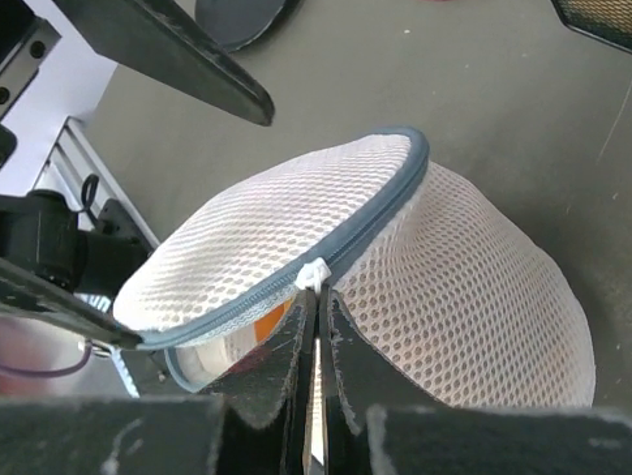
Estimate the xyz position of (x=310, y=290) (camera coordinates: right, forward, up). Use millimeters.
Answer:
(-1, 141, -15)

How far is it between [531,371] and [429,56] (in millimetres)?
251

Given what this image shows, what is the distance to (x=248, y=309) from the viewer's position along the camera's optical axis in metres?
0.151

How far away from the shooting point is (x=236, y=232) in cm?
18.3

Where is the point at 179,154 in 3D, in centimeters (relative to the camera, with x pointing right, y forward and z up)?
(-14.4, 54.1, 8.7)

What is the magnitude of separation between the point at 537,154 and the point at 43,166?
2.279 ft

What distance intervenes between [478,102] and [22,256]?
378 millimetres

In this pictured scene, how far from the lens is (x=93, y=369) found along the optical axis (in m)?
0.564

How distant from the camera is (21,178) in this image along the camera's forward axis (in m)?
0.745

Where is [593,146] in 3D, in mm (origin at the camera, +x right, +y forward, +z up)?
(158, 282, 51)

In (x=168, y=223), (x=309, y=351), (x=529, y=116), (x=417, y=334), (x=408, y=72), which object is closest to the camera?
(x=309, y=351)

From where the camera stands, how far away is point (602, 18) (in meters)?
0.267

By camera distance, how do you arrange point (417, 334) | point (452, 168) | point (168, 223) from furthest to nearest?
point (168, 223), point (452, 168), point (417, 334)

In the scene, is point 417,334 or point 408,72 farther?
point 408,72

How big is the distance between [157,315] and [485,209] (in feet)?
0.477

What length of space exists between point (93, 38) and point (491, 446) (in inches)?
6.96

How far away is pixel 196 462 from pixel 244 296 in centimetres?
12.1

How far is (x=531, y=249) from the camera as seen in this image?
235mm

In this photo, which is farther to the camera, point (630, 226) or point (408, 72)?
point (408, 72)

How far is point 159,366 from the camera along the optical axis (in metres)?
0.483

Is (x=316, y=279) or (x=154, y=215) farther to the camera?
(x=154, y=215)

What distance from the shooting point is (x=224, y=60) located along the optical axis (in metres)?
0.144

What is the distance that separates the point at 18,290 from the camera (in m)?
0.124
